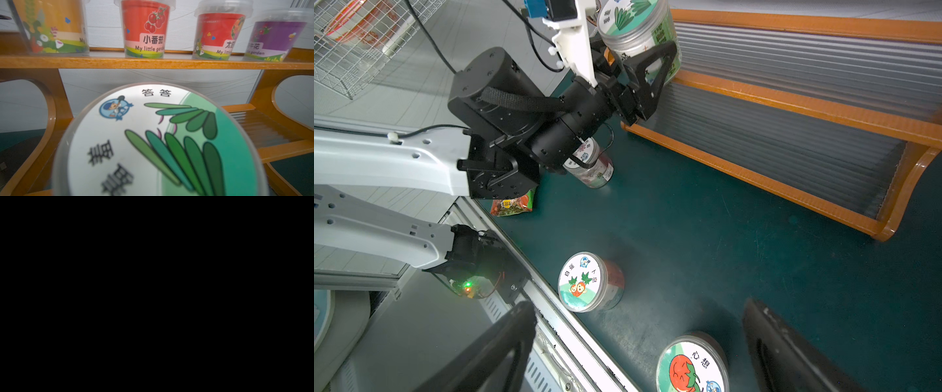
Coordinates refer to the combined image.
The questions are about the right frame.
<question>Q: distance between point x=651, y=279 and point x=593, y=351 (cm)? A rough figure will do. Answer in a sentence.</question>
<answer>The Euclidean distance from point x=651, y=279 to point x=593, y=351 measures 16 centimeters.</answer>
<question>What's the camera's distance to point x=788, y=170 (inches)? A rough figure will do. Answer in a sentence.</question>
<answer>Point x=788, y=170 has a depth from the camera of 15 inches.</answer>
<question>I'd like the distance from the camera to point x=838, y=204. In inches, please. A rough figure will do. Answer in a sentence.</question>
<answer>The camera is separated from point x=838, y=204 by 14 inches.</answer>
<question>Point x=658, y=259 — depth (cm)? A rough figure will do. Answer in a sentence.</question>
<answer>Point x=658, y=259 has a depth from the camera of 41 centimeters.</answer>
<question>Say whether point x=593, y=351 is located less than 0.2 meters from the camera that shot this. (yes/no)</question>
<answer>no</answer>
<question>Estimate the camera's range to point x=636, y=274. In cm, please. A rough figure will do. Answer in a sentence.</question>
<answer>Point x=636, y=274 lies at roughly 41 centimeters from the camera.</answer>
